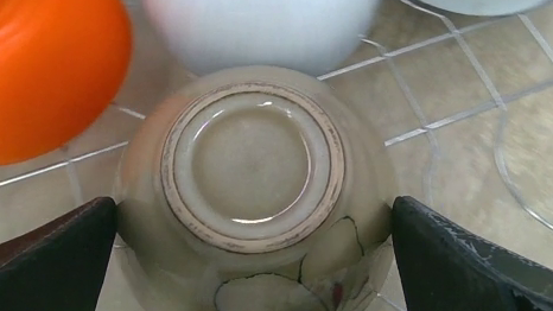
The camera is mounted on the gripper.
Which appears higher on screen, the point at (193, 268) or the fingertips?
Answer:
the fingertips
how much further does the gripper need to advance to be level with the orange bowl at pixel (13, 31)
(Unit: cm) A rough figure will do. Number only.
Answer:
5
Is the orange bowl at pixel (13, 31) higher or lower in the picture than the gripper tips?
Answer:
higher
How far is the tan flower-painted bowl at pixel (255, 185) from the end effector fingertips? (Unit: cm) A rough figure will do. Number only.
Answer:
2
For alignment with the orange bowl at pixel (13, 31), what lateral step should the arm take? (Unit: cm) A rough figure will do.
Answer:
left by 9
